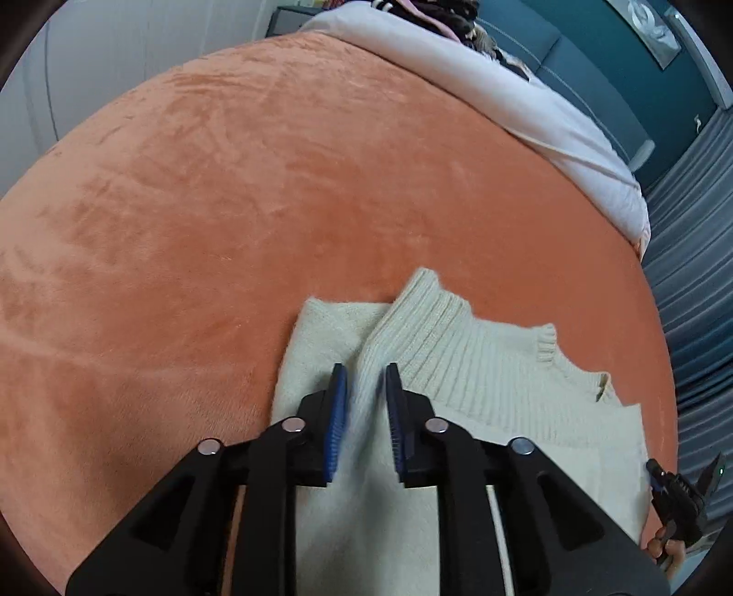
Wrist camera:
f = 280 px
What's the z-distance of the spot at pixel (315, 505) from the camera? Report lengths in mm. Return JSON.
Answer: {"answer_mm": 91}
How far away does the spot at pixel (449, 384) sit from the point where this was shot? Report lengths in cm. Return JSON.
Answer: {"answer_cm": 14.6}
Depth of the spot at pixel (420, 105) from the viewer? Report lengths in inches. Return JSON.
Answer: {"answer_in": 15.5}
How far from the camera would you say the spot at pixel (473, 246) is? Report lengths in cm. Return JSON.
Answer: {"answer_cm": 24.2}
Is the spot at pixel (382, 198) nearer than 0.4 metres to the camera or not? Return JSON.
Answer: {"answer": true}
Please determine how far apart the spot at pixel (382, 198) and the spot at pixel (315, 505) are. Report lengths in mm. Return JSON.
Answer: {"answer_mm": 212}
